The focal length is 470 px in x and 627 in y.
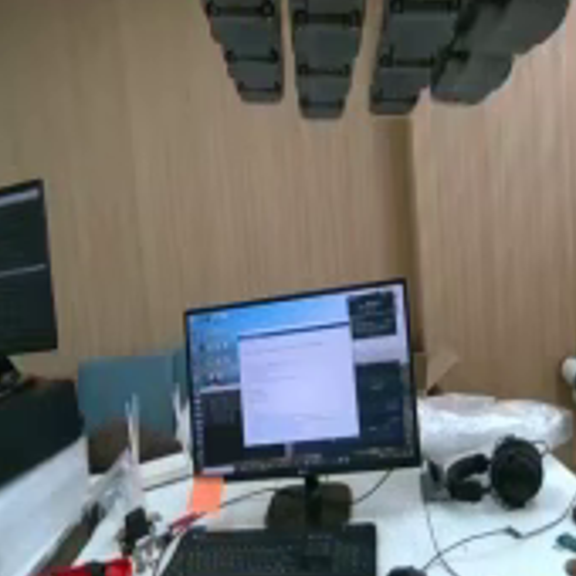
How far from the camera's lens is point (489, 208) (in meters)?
2.52

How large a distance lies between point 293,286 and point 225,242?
17.97 inches

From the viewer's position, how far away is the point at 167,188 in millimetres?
2845

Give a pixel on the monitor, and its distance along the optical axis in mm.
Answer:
(299, 381), 1098 mm

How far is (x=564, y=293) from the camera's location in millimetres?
2532

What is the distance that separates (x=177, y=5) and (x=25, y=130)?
1108mm

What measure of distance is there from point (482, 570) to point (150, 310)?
2.39 meters

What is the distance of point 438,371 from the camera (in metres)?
2.12

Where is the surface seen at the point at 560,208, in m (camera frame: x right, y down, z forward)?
(1.511, -0.333, 2.525)

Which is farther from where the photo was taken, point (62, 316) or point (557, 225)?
point (62, 316)

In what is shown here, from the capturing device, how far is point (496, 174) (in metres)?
2.52

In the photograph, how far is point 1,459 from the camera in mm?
1112

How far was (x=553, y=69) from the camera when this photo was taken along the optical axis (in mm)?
2527

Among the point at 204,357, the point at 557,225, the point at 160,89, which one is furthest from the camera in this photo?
the point at 160,89

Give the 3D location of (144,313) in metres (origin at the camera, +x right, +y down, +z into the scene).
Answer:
(-0.886, 0.119, 2.882)

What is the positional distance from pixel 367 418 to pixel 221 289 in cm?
188.4

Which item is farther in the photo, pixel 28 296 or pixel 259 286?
pixel 259 286

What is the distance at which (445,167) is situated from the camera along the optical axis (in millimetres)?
2529
